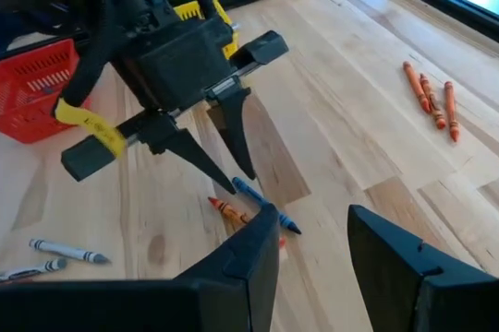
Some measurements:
To separate the blue-grey crayon at column 243, row 188 from the orange-red crayon at column 416, row 86 by inserting the gripper between them, on which side of the blue-grey crayon at column 243, row 188 does it enter in the image, right or left?

right

Drag the orange-red crayon at column 416, row 86 horizontally toward the nearest side edge of the frame. Which of its sides is at the front, right or left?

right

